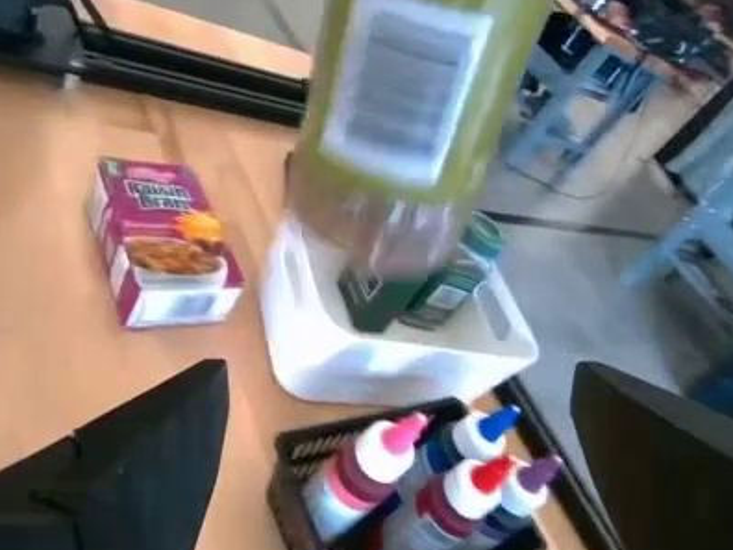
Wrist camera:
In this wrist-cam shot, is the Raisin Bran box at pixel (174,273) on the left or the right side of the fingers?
left

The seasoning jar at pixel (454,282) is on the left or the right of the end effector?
right

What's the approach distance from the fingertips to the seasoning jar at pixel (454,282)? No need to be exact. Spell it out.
three hundred sixty-eight millimetres

